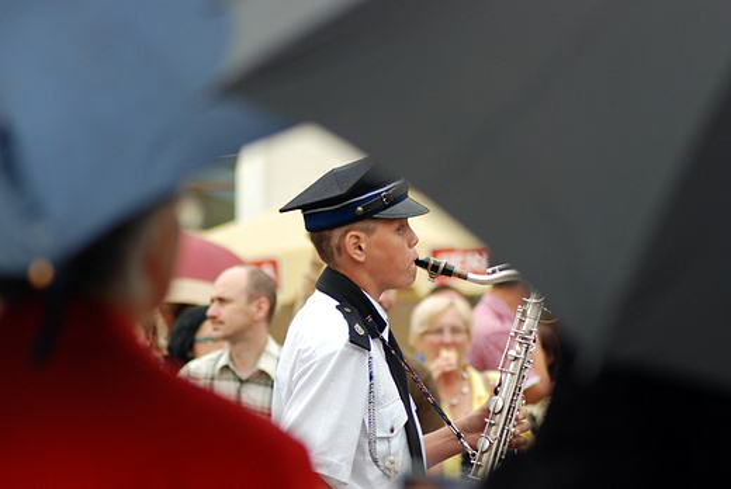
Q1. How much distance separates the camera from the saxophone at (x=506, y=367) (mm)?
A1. ~3340 mm

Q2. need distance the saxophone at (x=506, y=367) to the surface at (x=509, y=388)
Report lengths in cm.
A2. ~7.2 cm

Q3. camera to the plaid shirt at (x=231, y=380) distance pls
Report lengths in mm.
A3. ~4219 mm

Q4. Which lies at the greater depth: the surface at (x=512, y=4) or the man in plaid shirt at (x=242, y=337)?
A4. The man in plaid shirt at (x=242, y=337)

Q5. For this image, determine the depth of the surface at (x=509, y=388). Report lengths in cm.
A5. ~328.4 cm

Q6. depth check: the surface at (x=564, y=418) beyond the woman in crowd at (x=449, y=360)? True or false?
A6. False

